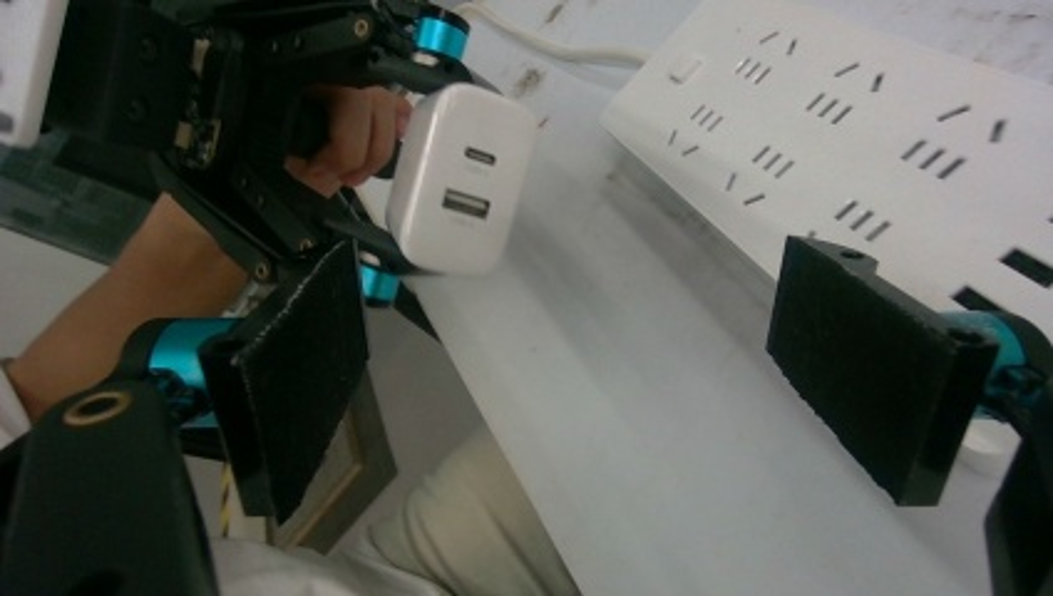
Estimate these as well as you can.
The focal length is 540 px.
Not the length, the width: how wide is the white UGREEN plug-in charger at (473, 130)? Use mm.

I'd estimate 36 mm.

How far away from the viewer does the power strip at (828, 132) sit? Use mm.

It's about 184 mm away.

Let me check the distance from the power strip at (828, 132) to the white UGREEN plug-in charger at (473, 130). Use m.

Roughly 0.12 m in a straight line.

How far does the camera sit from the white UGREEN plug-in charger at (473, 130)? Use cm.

Looks like 15 cm.

